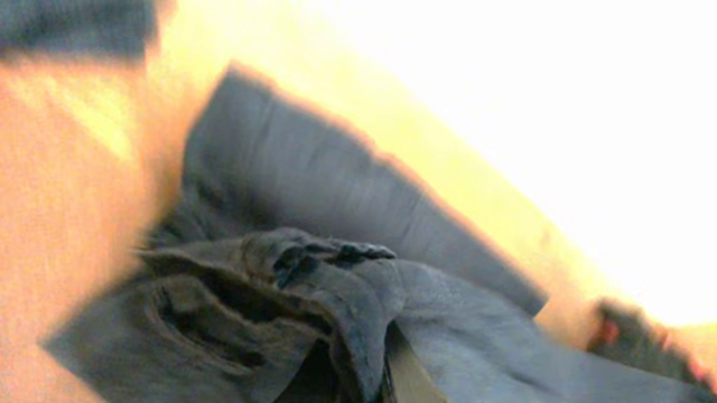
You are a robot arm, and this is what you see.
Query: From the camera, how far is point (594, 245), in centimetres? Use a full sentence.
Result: Seen from the camera, point (594, 245) lies at a depth of 69.4 centimetres.
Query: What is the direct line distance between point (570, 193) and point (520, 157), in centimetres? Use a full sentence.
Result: The 3D distance between point (570, 193) and point (520, 157) comes to 11.9 centimetres.
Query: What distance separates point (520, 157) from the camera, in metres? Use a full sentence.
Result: The z-distance from the camera to point (520, 157) is 0.585 metres.
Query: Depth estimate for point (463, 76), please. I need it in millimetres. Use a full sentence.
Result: Seen from the camera, point (463, 76) lies at a depth of 509 millimetres.
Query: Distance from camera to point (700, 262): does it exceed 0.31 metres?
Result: yes
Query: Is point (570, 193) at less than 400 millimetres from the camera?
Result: no
